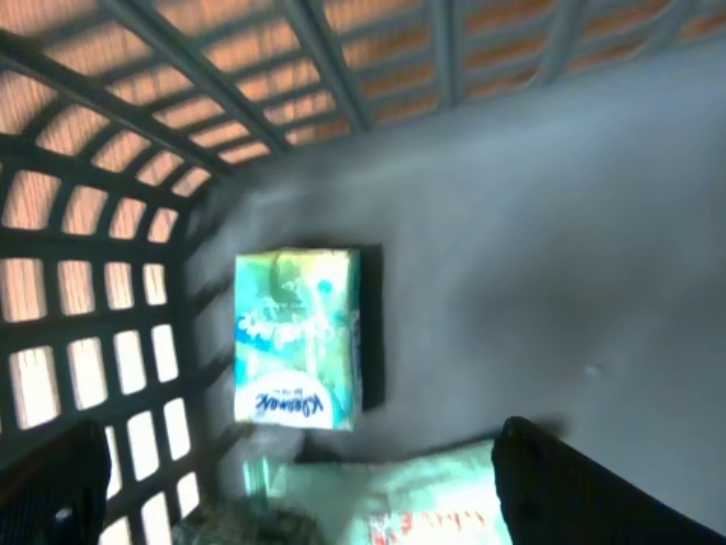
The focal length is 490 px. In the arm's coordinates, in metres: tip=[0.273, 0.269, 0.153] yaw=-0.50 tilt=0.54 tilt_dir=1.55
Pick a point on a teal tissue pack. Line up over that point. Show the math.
Teal tissue pack: at (295, 285)
Where the gripper would land: (372, 354)
Offset right in the picture: about -0.028 m
Offset up in the picture: about 0.031 m
Picture right, in the arm's axes = (cos(yaw), sin(yaw)) = (cos(-0.50), sin(-0.50)) = (0.878, -0.479)
Picture up, in the arm's axes = (-sin(yaw), cos(yaw)) = (0.479, 0.878)
Move = offset right * picture right + offset up * picture up = -0.028 * (0.878, -0.479) + 0.031 * (0.479, 0.878) = (-0.010, 0.041) m
New position = tip + move = (0.273, 0.269) + (-0.010, 0.041) = (0.263, 0.310) m
Length of the move = sqrt((-0.010)^2 + 0.041^2) = 0.042 m
Lined up before the move (within 0.02 m)? 0.042 >= 0.02, so no
